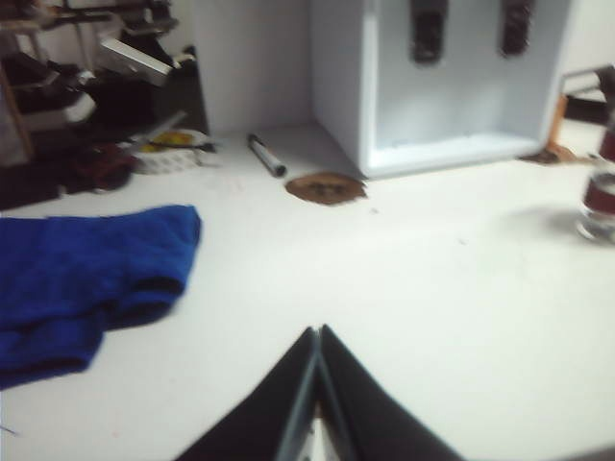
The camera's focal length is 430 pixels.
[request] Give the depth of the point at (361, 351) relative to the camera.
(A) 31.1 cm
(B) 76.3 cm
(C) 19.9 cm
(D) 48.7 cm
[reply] (A) 31.1 cm
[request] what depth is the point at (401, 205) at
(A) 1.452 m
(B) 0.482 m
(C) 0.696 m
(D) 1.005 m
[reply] (B) 0.482 m
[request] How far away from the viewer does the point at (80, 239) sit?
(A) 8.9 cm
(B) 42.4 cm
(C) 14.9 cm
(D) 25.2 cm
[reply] (B) 42.4 cm
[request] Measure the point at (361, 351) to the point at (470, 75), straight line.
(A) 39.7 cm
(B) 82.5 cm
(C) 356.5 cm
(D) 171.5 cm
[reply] (A) 39.7 cm
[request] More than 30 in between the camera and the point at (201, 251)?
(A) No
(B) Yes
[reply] (A) No
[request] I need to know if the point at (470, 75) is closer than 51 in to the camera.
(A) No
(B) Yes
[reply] (B) Yes
